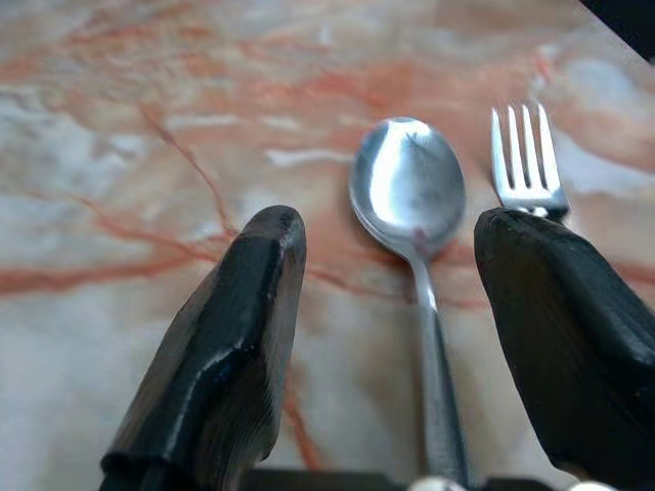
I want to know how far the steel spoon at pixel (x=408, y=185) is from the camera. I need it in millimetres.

approx. 137 millimetres

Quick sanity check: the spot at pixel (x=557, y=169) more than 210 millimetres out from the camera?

no

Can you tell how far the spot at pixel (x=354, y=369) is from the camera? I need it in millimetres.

approx. 108 millimetres

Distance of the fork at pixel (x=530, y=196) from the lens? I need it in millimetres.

approx. 145 millimetres

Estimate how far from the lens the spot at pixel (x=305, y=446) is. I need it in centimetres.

approx. 9.7 centimetres

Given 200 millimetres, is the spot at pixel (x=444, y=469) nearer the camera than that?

yes

